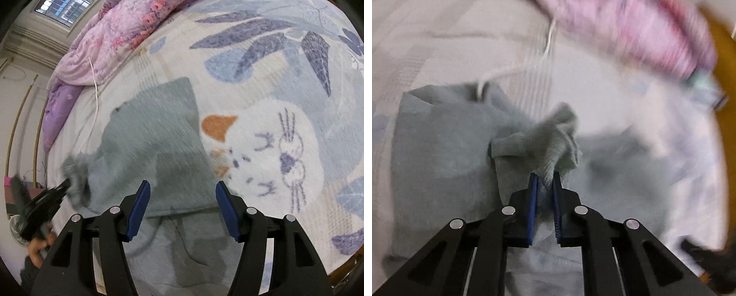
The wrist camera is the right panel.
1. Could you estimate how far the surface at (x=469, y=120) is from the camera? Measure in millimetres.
164 millimetres
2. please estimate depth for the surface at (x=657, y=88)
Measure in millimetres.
439 millimetres
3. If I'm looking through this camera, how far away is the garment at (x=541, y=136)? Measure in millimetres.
145 millimetres
